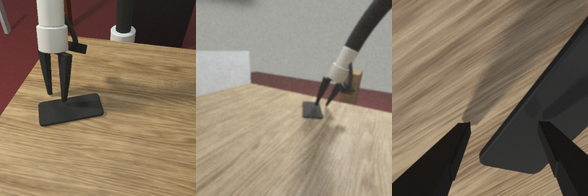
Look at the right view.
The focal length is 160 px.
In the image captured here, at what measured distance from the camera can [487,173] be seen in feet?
0.55

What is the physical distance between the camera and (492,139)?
135mm

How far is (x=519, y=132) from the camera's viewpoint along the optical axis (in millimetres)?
129

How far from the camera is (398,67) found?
0.314 feet

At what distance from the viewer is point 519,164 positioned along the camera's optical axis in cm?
15.5

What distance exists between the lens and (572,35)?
9.7 cm

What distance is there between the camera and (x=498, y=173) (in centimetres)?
17.2

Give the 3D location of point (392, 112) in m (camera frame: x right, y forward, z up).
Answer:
(-0.062, 0.112, -0.009)

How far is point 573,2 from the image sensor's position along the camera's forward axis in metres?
0.09

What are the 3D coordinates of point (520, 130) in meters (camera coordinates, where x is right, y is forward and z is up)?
(0.025, 0.128, -0.026)

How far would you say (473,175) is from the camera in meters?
0.17

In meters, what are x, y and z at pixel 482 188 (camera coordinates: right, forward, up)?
(-0.007, 0.183, -0.101)
